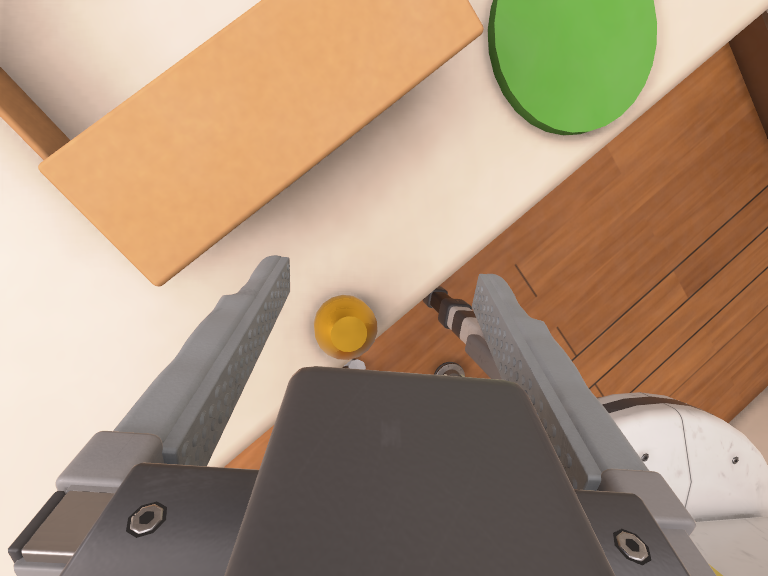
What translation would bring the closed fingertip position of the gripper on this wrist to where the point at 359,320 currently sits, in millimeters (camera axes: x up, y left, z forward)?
(-20, 13, 40)

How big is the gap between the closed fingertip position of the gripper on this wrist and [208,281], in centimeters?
10.4

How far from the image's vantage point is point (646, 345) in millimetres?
1320

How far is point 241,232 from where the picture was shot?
20.9 cm

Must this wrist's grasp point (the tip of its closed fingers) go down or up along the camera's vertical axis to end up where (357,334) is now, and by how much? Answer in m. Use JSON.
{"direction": "down", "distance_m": 0.028}

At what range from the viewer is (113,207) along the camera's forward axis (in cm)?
14.8

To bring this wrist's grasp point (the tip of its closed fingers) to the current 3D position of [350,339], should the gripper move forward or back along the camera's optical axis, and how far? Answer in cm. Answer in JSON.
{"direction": "forward", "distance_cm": 4.1}

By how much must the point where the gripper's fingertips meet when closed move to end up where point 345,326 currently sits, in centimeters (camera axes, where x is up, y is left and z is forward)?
(-2.3, 2.1, 3.9)

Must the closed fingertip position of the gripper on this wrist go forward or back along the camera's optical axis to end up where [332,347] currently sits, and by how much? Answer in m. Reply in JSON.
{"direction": "forward", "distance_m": 0.041}

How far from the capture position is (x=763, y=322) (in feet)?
4.67

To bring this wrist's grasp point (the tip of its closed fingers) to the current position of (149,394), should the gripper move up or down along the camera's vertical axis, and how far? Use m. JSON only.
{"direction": "down", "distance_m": 0.026}

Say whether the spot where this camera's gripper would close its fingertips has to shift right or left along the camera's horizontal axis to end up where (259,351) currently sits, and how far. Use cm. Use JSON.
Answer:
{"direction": "left", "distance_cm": 4.1}

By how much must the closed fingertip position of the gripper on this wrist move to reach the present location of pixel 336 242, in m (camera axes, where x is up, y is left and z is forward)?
(0.024, 0.027, 0.053)

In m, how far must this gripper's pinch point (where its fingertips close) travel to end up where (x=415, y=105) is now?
0.12

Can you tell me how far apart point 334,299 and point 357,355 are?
35mm

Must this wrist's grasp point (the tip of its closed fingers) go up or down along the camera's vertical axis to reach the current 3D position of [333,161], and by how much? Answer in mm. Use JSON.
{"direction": "up", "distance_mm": 68}

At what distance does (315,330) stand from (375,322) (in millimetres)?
34

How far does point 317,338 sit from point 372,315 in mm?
33

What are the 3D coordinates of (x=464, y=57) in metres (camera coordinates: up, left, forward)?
(0.133, -0.046, 0.222)

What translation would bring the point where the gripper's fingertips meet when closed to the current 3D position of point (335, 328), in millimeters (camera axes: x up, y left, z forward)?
(-24, 26, 38)
